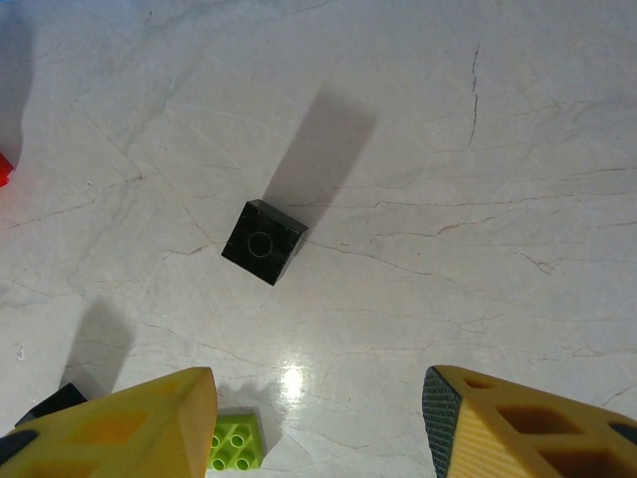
Pushing a blind up over this picture from the bottom, which disappears first: the square black brick seen at (x=264, y=239) or the lime green lego seen at (x=237, y=445)?
(A) the lime green lego (B) the square black brick
(A)

Ranking the objects by how close they appear to the image's bottom edge, closest first, does the lime green lego seen at (x=237, y=445) rank above the square black brick seen at (x=264, y=239)?
(A) no (B) yes
(B)

